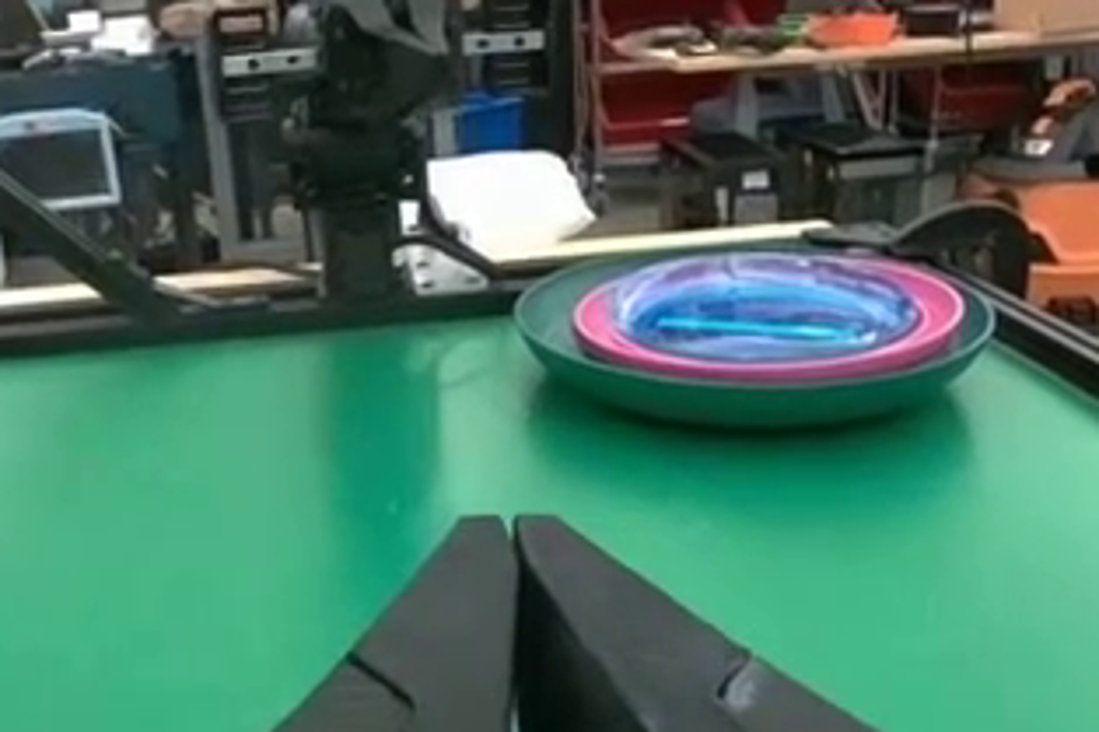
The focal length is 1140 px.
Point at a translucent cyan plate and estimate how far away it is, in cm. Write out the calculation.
Pixel: (733, 316)
Edge pixels: (575, 316), (960, 316)
Span in the image = 960 − 575 = 385 px
Physical span ≈ 19.1 cm
Depth = focal length × physical span ÷ span in the image = 1140 × 19.1 ÷ 385 = 56.6 cm
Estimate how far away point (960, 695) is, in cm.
35.8
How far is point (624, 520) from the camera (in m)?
0.484
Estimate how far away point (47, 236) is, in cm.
72.9
